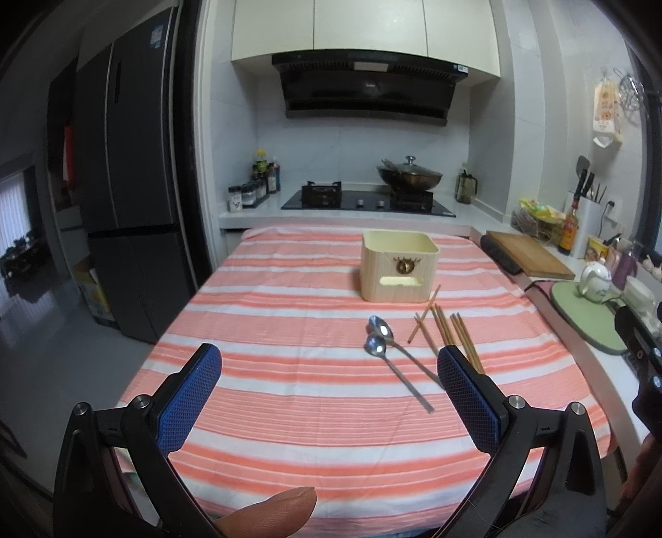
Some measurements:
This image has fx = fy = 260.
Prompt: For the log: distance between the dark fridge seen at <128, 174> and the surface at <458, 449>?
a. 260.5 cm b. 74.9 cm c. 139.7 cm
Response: c.

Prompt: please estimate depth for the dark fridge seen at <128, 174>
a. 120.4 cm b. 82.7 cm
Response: b.

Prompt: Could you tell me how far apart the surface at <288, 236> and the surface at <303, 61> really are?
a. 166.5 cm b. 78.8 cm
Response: b.

